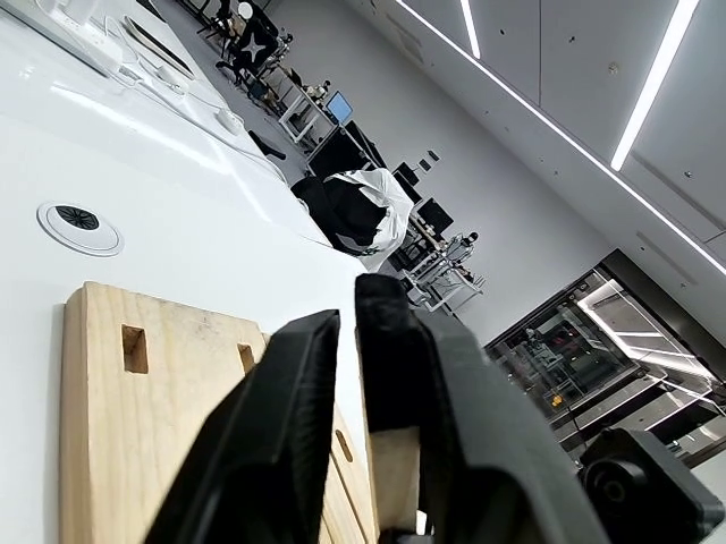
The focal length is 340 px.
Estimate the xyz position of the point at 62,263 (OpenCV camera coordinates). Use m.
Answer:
(-0.217, -0.023, 0.242)

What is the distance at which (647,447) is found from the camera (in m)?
0.151

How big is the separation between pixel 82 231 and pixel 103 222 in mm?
26

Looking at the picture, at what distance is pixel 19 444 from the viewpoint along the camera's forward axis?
15.8 centimetres

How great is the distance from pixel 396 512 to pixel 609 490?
0.117 meters

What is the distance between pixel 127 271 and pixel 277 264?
22.9cm

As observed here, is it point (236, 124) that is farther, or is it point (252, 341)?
point (236, 124)

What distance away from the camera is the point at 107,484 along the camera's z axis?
0.506 feet

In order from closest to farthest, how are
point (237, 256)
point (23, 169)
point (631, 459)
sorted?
1. point (631, 459)
2. point (23, 169)
3. point (237, 256)

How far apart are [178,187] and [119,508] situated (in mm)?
398

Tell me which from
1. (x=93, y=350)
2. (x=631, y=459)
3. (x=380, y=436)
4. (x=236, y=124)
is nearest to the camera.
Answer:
(x=380, y=436)

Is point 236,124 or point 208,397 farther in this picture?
point 236,124

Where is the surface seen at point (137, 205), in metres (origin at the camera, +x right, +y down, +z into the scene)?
(-0.239, -0.093, 0.353)

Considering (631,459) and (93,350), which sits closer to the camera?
(631,459)

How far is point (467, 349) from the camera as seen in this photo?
0.068 metres

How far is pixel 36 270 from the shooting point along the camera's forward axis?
22.4 cm

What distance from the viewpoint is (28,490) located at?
0.149 metres

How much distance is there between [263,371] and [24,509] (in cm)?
16.8

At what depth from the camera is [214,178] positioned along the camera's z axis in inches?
21.70

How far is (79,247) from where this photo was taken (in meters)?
0.261

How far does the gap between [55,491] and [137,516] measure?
0.138 ft

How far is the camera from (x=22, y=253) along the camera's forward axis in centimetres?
22.4

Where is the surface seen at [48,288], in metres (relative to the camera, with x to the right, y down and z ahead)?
(-0.208, -0.005, 0.221)
